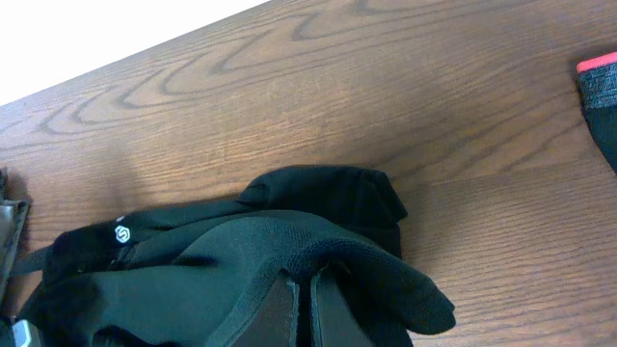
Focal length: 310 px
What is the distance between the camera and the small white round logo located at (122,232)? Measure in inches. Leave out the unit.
16.3
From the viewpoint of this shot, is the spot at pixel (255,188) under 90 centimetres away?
yes
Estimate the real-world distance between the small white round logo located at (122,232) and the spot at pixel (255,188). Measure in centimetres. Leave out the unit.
19.8
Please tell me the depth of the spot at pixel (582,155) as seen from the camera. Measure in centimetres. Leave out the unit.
28.5
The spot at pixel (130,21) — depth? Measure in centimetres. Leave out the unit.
51.6
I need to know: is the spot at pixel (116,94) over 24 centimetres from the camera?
yes
